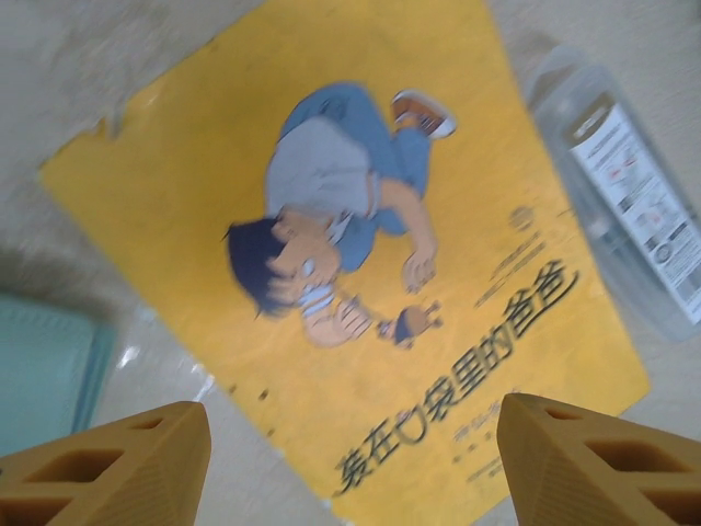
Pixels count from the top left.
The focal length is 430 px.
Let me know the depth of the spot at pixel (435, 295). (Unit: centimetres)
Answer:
16.1 cm from the camera.
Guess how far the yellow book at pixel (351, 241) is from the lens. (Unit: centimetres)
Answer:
Roughly 15.1 cm from the viewpoint.
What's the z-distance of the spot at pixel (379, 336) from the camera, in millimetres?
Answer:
161 mm.
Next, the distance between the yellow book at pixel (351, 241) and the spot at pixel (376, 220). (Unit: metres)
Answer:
Looks like 0.011 m.
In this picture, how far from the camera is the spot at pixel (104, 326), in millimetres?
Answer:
Approximately 142 mm.
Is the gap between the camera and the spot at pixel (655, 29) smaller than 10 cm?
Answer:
No
